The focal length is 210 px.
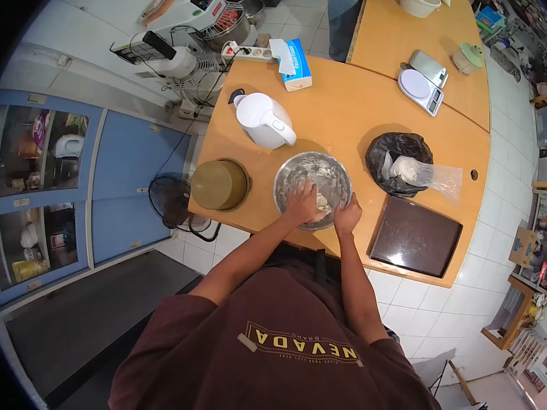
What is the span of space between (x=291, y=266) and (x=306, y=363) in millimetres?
317

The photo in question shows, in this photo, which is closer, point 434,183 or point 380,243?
point 434,183

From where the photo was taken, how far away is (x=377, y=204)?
2.202 feet

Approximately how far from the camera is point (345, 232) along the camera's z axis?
56.0cm

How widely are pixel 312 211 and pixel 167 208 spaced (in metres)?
1.078

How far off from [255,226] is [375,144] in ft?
1.646

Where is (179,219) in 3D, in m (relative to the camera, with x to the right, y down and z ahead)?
(-0.646, 0.094, 1.343)

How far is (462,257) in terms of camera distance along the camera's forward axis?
0.576 meters

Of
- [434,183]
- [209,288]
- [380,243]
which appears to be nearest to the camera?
[209,288]

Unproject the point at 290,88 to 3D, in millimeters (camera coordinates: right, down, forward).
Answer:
(52, -414, 663)

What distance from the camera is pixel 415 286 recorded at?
1.267 metres

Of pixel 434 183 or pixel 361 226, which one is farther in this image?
pixel 361 226

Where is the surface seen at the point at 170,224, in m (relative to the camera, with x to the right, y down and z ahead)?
(-0.705, 0.127, 1.309)

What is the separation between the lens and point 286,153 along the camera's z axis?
0.749 m

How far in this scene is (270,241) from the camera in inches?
18.85

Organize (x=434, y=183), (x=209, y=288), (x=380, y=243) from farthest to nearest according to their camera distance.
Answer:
(x=380, y=243), (x=434, y=183), (x=209, y=288)

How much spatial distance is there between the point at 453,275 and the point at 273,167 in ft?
2.848

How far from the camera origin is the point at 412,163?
58.3cm

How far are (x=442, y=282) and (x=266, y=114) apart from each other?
91.6 cm

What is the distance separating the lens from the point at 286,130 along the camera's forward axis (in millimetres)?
544

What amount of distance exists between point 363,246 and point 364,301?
0.336 m

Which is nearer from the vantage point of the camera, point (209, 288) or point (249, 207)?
point (209, 288)

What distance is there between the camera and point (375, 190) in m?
0.668
